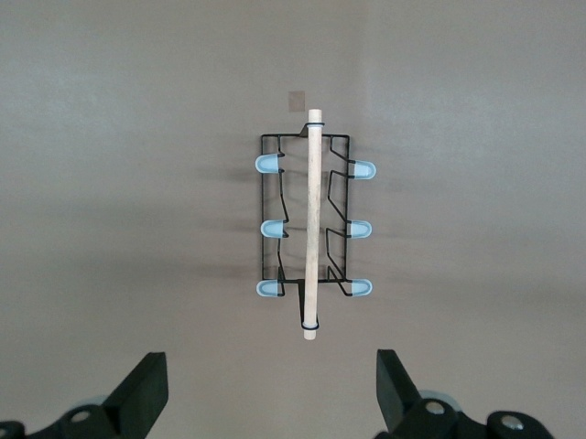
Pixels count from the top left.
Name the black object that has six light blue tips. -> A wire rack with hooks
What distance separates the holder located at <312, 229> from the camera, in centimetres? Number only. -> 36.9
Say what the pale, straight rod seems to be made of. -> It seems to be made of wood.
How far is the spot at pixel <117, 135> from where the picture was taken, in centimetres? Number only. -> 52.0
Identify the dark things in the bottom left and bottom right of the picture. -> They are the fingers of the gripper.
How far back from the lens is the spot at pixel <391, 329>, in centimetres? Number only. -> 58.4
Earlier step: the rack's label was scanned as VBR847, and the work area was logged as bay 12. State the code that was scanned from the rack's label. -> VBR847
